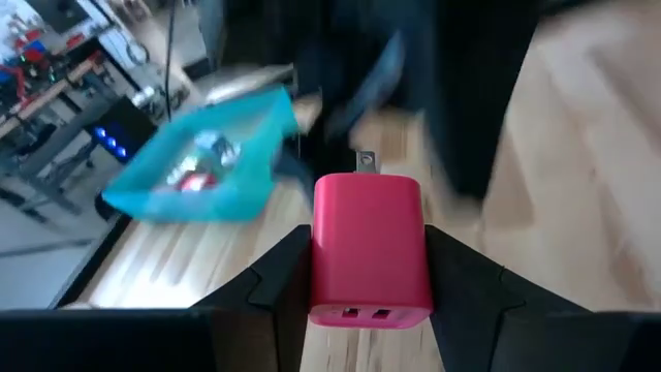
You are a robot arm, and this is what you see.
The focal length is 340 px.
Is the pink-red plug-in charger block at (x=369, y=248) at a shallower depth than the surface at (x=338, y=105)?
yes

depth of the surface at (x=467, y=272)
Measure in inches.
Looks like 2.9 in.

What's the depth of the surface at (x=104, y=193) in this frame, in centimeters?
Somewhere near 47.2 cm.

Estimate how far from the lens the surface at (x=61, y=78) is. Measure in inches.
Estimated at 115.7 in.

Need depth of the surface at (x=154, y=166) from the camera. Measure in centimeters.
Roughly 55.5 cm from the viewpoint.

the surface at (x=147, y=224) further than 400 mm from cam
yes

